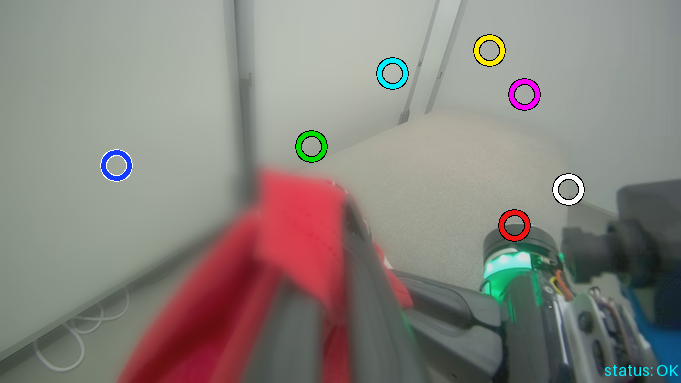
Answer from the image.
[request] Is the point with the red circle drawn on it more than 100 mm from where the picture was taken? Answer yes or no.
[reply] Yes.
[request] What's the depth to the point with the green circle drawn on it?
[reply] About 978 mm.
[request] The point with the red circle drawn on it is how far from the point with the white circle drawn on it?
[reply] About 761 mm.
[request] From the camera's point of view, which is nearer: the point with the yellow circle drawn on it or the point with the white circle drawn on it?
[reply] The point with the white circle drawn on it.
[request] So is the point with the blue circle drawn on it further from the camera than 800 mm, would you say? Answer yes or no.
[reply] No.
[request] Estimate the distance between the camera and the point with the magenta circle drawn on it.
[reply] About 1184 mm.
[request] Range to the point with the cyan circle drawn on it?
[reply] About 1239 mm.
